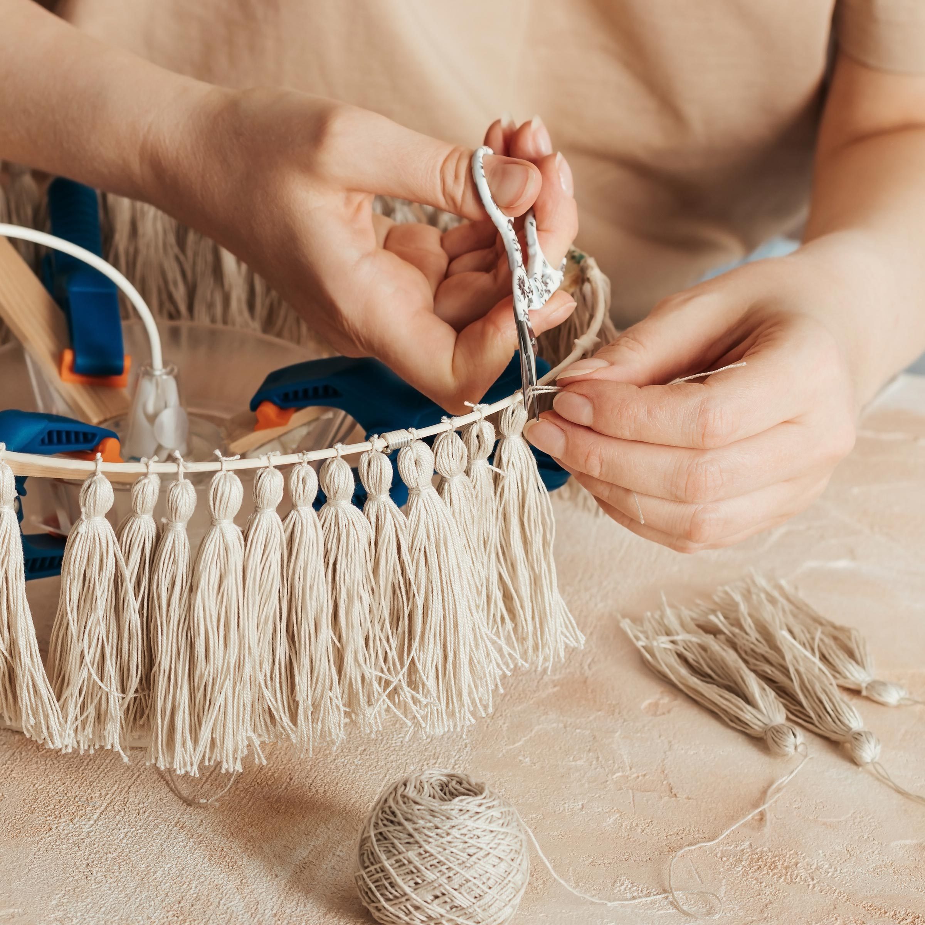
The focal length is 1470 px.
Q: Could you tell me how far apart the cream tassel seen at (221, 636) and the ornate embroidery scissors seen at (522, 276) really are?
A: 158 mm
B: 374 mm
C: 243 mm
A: A: 158 mm
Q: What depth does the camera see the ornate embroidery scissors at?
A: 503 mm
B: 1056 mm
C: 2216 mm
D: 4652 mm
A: A: 503 mm
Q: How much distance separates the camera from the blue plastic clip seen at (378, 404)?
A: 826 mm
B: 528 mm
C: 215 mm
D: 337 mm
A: B: 528 mm
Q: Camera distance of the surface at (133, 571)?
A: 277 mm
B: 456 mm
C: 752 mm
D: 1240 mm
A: B: 456 mm
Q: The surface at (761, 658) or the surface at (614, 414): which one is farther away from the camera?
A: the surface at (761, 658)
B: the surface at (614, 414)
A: A: the surface at (761, 658)
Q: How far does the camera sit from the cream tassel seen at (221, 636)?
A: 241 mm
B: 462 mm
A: B: 462 mm
